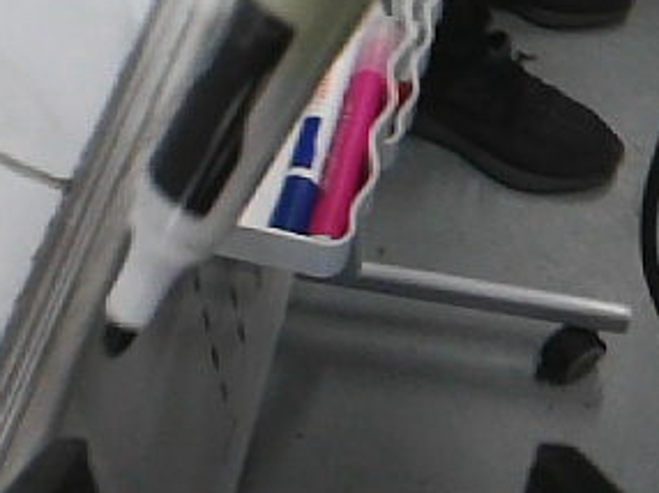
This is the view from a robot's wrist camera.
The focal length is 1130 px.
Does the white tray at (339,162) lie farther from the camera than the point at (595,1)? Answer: No
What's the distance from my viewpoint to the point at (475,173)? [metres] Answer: 1.301 m
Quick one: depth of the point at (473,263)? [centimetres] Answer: 123.0 cm
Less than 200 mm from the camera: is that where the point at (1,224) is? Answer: No
